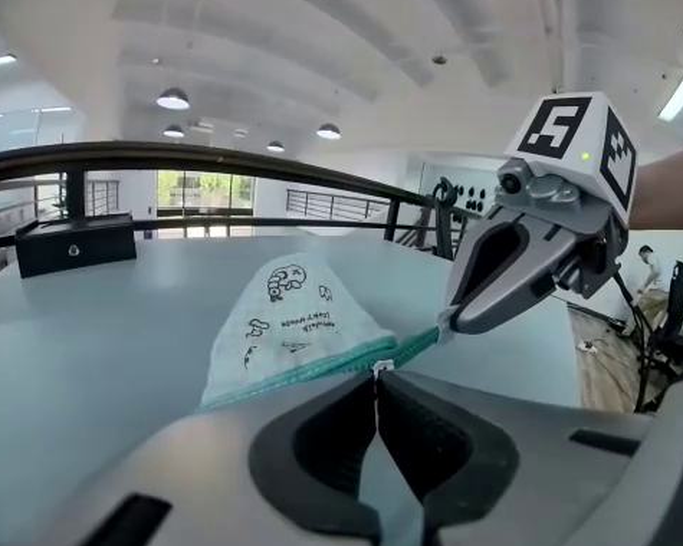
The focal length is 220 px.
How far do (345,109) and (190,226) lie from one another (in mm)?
6165

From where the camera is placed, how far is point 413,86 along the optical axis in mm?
3829

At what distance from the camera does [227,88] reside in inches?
156.76

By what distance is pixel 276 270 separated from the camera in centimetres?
23.2

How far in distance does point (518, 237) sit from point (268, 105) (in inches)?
270.01

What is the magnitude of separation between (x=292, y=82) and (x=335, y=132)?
161.9 centimetres

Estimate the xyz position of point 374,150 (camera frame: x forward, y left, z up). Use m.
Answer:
(5.166, -0.792, 3.226)

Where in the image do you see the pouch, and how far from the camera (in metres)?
(289, 316), 0.200 metres

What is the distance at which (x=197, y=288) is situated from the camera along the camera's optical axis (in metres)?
0.31

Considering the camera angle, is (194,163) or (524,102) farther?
(524,102)

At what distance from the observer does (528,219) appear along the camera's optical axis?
0.12 m

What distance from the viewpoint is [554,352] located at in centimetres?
22.5

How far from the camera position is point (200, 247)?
1.630ft

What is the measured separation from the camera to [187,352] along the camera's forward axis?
0.19 meters

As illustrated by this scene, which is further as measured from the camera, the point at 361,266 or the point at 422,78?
the point at 422,78

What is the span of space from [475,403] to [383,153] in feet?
19.73

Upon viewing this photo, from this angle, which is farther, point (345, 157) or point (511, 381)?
point (345, 157)

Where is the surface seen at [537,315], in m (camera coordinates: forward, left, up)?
(0.352, -0.414, -0.097)
